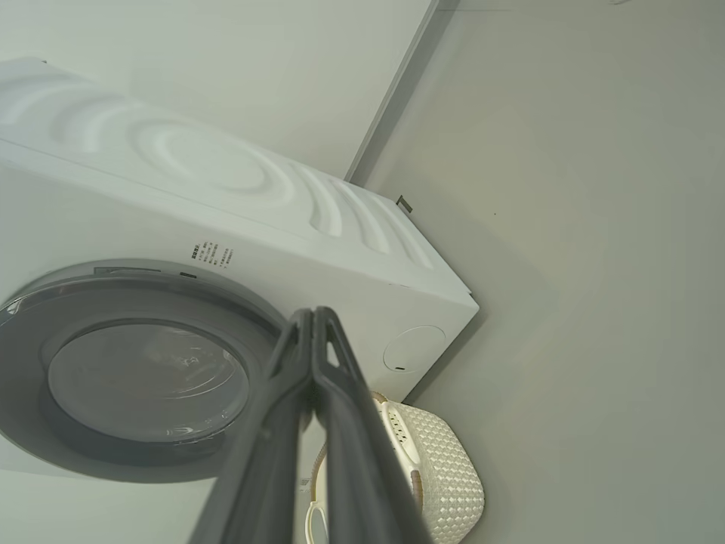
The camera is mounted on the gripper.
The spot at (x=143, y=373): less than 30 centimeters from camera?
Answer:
No.
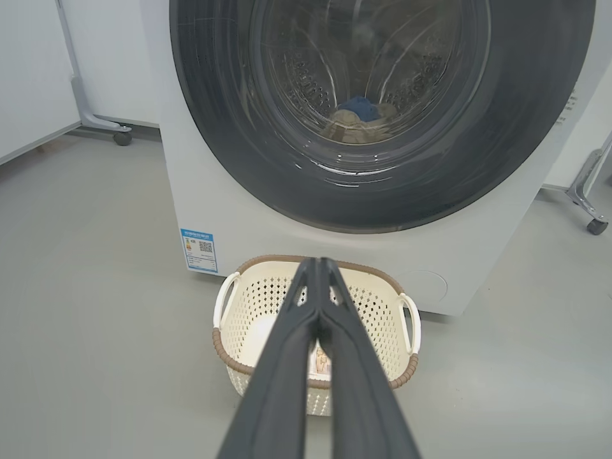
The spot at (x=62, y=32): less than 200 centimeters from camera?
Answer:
Yes.
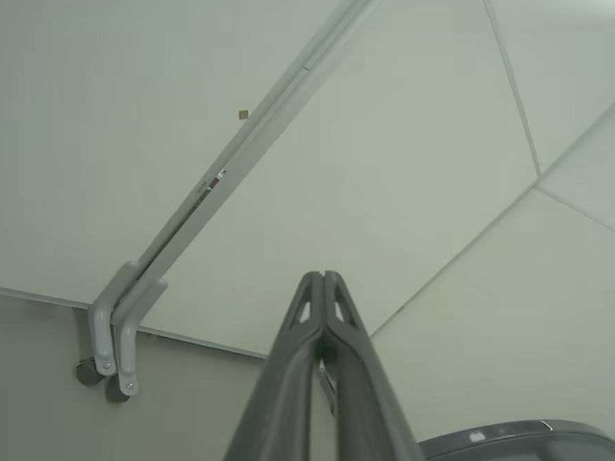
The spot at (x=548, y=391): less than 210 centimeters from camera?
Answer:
Yes.
